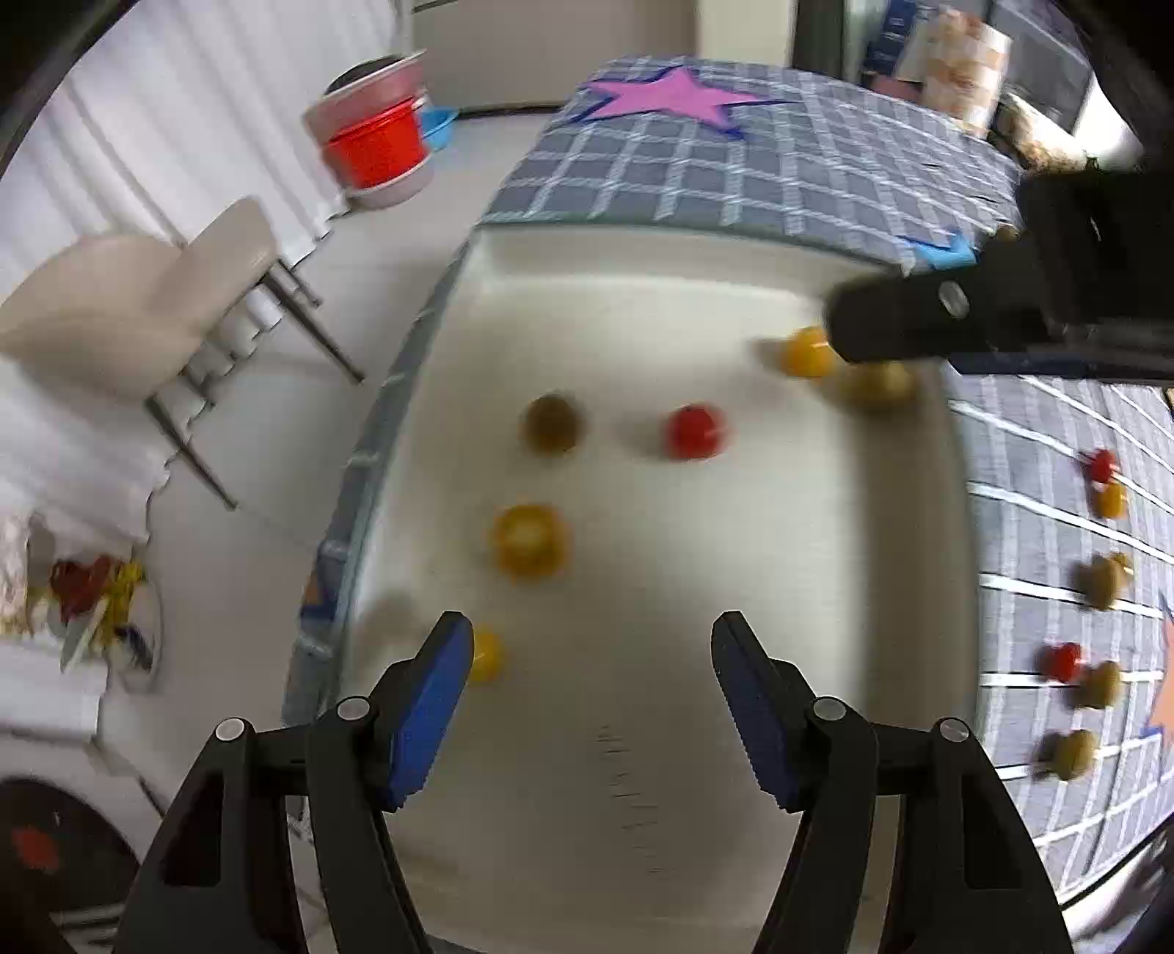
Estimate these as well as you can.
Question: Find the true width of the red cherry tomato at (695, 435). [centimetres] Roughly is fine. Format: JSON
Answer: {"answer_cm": 2}

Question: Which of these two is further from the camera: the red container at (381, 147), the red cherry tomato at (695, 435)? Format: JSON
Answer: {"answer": "red container"}

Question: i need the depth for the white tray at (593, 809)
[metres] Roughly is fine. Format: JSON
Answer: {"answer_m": 0.13}

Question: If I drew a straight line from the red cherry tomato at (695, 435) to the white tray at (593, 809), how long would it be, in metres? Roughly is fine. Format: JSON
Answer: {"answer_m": 0.13}

